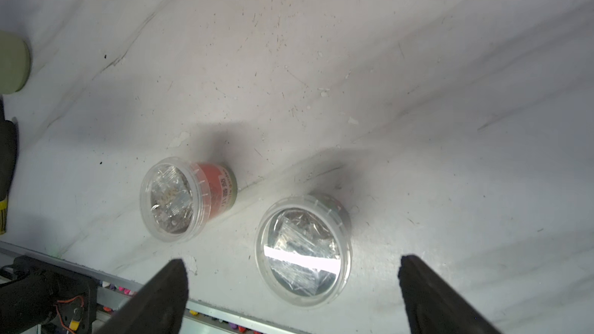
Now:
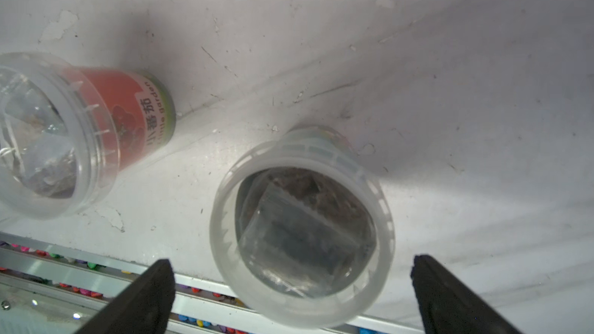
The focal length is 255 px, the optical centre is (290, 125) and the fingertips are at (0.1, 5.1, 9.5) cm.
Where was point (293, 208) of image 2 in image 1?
[297, 234]
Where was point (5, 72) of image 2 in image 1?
[166, 165]
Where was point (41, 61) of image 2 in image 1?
[182, 160]
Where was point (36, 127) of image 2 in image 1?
[174, 193]
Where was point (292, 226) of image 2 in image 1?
[297, 245]
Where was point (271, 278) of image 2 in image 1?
[287, 281]
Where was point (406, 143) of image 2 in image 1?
[378, 204]
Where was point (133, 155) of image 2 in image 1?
[214, 211]
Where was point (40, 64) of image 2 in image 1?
[181, 161]
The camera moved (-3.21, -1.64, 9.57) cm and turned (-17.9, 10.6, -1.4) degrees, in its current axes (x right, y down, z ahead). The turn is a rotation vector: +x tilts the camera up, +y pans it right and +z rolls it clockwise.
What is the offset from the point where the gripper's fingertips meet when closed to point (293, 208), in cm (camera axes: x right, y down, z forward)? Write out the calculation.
In image 1: (297, 234)
Lens distortion: small, but non-square pixels can throw off triangulation
Depth ≈ 9.5 cm
Right of the camera ≈ 0.1 cm
Down from the camera ≈ 2.9 cm
Offset = (right, down, depth) − fingertips = (0.1, 2.9, 9.5) − (0.1, 5.1, 9.5) = (0.0, -2.2, 0.0) cm
Would the fingertips close on that exact spot? no
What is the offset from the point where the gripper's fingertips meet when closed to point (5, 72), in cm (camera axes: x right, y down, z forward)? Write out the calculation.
In image 1: (166, 165)
Lens distortion: small
Corrected for the turn = (166, 165) rotated by (17.9, -10.6, 1.4) degrees = (100, 80)
Disparity in x = 100 − 5 = 95 px
Pixels from centre = 100 − 290 = -190 px
Depth = (focal length × move right − pixels from centre × move ahead) / disparity = (255 × (-3.21) − (-190) × 9.57) / 95 = (-818.55 − (-1818.3)) / 95 = 999.75 / 95 = 10.5 cm
Right of the camera ≈ -11.8 cm
Down from the camera ≈ -2.0 cm
Offset = (right, down, depth) − fingertips = (-11.8, -2.0, 10.5) − (0.1, 5.1, 9.5) = (-11.9, -7.1, 1.0) cm
Would the fingertips close on that exact spot? no
